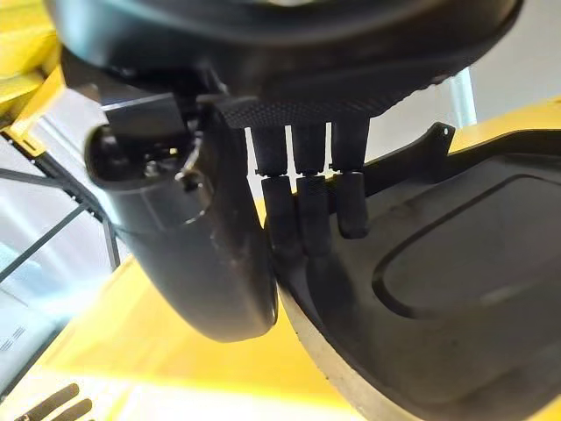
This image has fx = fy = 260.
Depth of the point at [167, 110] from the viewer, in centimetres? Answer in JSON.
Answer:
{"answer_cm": 5.0}
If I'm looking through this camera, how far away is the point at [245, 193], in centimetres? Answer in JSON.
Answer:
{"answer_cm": 7.0}
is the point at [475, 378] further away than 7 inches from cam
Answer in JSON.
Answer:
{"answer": false}
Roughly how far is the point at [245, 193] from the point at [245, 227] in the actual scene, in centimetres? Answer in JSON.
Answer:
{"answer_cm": 0.9}
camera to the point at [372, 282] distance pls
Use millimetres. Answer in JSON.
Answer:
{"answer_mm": 123}
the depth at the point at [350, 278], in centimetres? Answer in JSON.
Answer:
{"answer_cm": 12.2}
